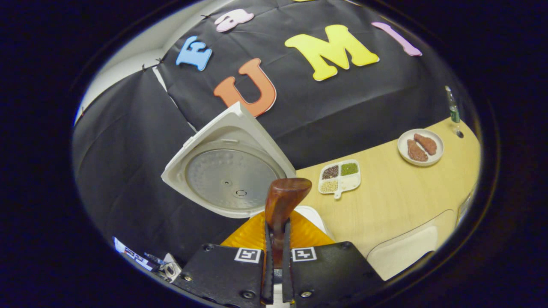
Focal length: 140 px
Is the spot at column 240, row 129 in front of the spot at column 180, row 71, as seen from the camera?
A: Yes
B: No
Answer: A
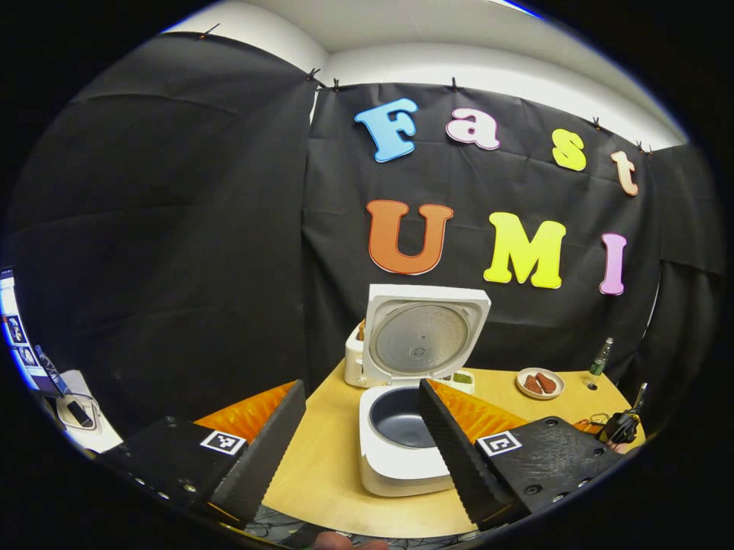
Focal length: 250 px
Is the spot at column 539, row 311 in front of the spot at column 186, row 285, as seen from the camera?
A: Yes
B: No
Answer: B
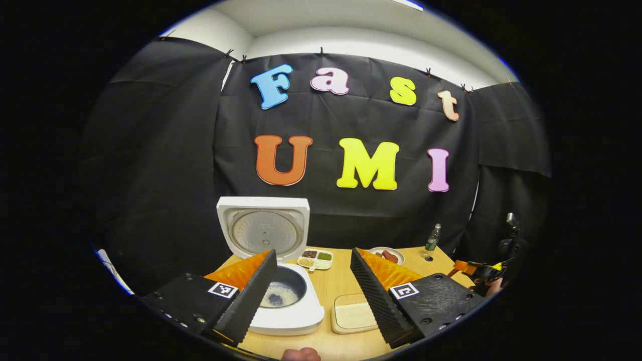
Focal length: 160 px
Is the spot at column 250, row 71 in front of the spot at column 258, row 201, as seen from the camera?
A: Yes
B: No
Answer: B
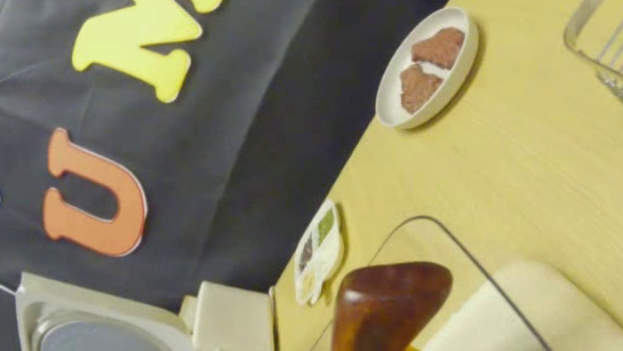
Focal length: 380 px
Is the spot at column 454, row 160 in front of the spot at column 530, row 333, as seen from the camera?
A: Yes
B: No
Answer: B
